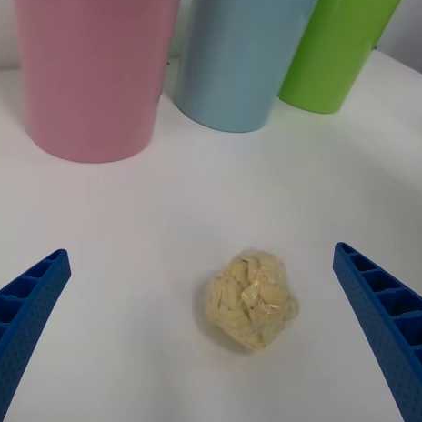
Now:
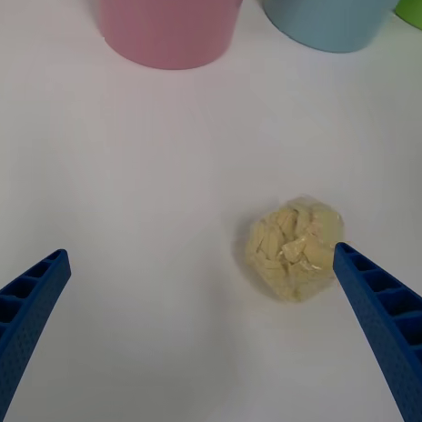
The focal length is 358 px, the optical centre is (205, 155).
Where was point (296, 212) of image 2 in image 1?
[246, 262]
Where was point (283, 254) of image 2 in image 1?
[242, 301]
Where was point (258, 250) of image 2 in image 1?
[220, 305]
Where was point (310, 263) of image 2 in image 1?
[267, 303]
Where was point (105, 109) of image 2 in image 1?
[44, 205]
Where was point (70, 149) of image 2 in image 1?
[13, 249]
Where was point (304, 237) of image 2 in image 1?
[257, 281]
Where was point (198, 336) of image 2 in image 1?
[179, 410]
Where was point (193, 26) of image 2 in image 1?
[122, 121]
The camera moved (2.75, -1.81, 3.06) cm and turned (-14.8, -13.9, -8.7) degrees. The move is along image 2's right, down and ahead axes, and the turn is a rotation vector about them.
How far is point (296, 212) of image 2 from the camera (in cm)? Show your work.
Same point in image 1: (246, 262)
Lens distortion: small
Corrected for the turn = (246, 262) rotated by (14.8, 13.9, 8.7) degrees = (324, 181)
Disparity in y = 181 - 212 = -31 px
Pixels from centre = 181 - 155 = 26 px
Depth = (focal length * move down - pixels from centre * move ahead) / disparity = (358 * (-1.81) - 26 * 3.06) / (-31) = (-647.98 - 79.56) / (-31) = -727.54 / (-31) = 23.5 cm
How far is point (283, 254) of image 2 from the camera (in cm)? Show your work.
Same point in image 1: (242, 301)
Lens distortion: small
Corrected for the turn = (242, 301) rotated by (14.8, 13.9, 8.7) degrees = (312, 216)
Disparity in y = 216 - 254 = -38 px
Pixels from centre = 216 - 155 = 61 px
Depth = (focal length * move down - pixels from centre * move ahead) / disparity = (358 * (-1.81) - 61 * 3.06) / (-38) = (-647.98 - 186.66) / (-38) = -834.64 / (-38) = 22.0 cm
